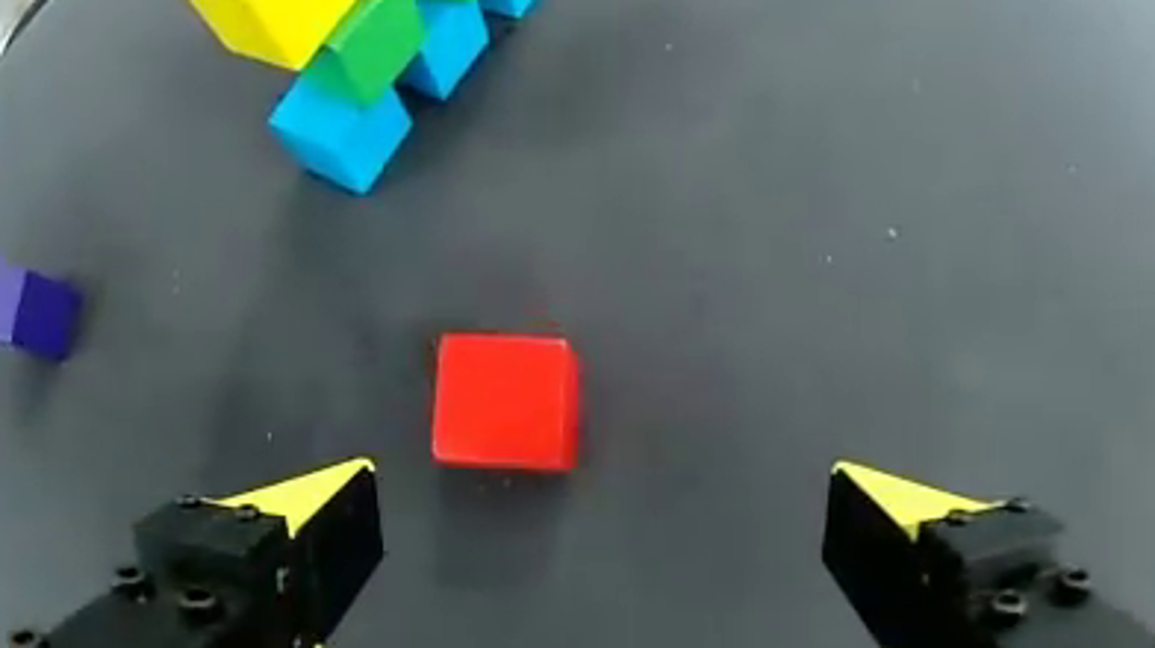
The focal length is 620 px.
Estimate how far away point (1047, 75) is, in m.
0.200
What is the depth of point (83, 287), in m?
0.191
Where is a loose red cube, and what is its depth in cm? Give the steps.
Pixel: (508, 402)
Endpoints: (505, 334), (505, 469)
Size in pixels = 469 - 334 = 135 px
True size ≈ 3.2 cm
Distance = focal length · true size / size in pixels = 620 · 3.2 / 135 = 14.7 cm
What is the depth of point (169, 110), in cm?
22.0
